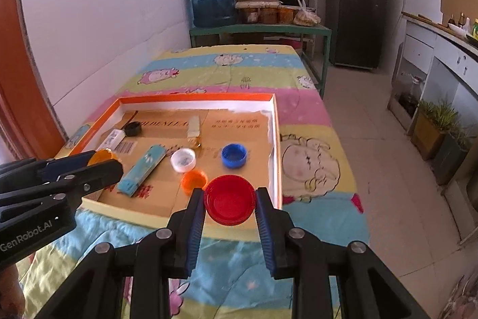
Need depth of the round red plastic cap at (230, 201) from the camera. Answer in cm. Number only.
12.1
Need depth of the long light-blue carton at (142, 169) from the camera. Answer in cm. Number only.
24.1
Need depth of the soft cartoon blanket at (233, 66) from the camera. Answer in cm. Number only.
52.7
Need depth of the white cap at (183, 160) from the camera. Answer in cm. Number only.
25.2
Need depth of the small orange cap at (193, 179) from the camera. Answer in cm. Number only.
23.2
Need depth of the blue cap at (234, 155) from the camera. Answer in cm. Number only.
25.9
